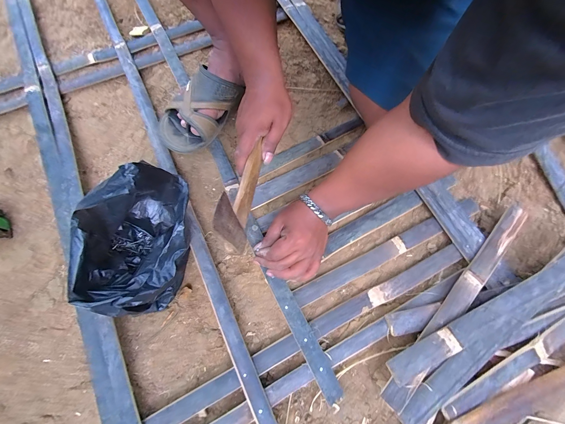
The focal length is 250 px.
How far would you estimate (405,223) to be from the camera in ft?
1.506

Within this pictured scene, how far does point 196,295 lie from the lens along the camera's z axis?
16.61 inches

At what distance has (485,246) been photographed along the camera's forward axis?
0.423 m

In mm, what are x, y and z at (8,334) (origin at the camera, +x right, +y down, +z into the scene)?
(-427, 191, 390)

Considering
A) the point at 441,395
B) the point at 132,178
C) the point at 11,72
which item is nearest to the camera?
the point at 132,178

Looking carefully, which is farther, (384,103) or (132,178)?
(384,103)

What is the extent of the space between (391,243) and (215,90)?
16.23 inches

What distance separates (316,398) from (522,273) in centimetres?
40.8

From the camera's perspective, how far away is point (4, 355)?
380mm

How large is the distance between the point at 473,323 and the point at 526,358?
0.102 metres

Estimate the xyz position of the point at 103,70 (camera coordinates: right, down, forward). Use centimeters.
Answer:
(-39.0, -30.8, 54.5)

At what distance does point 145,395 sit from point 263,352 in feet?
0.612

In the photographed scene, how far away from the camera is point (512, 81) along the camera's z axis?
16.2 cm

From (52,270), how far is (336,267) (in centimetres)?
47.7

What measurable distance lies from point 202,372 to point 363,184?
364 mm

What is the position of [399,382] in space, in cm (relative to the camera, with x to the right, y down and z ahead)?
(15.9, 23.1, 33.9)

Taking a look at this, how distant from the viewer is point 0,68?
540mm

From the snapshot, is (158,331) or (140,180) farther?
(158,331)

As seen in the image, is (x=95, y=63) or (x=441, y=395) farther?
(x=95, y=63)

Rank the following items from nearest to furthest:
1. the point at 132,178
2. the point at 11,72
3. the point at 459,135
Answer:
1. the point at 459,135
2. the point at 132,178
3. the point at 11,72

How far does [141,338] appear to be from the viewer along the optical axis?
15.54 inches

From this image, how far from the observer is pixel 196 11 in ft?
1.304

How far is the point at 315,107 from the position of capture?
549 mm
